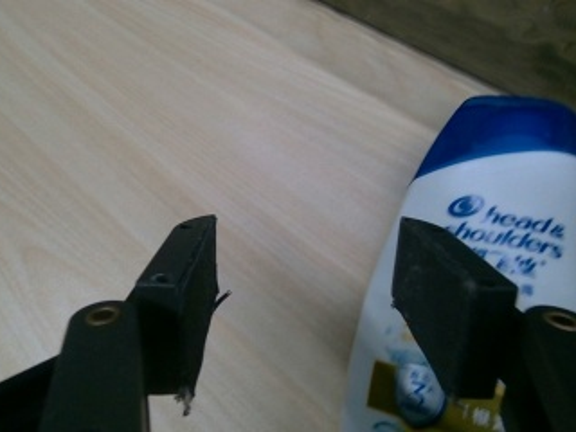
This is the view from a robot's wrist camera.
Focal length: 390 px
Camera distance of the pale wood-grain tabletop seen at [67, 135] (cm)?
~19.3 centimeters.
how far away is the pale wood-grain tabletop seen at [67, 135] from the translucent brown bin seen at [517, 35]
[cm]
~20.5 centimeters.
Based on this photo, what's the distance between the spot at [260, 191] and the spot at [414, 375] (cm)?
~9.4 centimeters.
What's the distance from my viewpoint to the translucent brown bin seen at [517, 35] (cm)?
~15.1 centimeters.
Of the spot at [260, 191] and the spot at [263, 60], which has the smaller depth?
The spot at [260, 191].
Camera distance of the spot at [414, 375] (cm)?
~11.2 centimeters.
